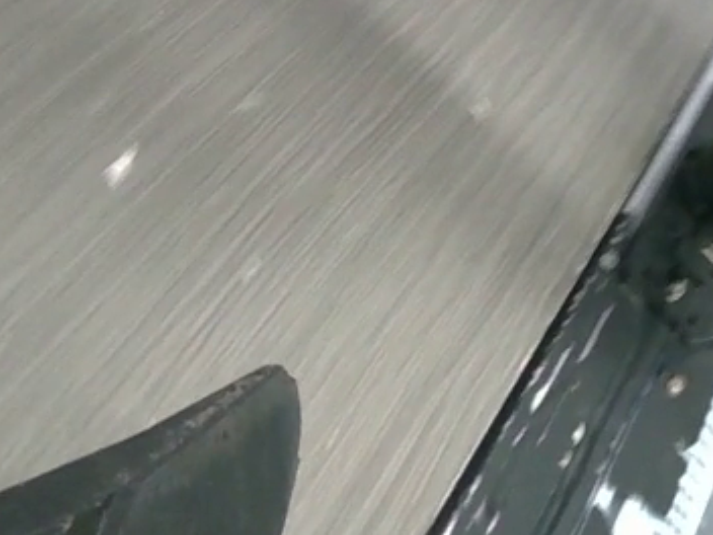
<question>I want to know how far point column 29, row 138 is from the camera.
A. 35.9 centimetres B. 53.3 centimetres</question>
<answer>A.</answer>
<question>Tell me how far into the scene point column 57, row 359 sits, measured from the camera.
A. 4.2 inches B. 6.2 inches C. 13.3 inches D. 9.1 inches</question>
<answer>C.</answer>
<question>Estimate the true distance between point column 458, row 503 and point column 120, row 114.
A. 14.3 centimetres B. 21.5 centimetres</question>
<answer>B.</answer>
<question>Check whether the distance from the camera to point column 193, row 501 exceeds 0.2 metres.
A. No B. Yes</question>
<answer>A.</answer>
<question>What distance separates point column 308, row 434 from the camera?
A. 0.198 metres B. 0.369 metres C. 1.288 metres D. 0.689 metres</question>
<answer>B.</answer>
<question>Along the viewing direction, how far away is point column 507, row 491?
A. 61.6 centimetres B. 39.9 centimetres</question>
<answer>B.</answer>
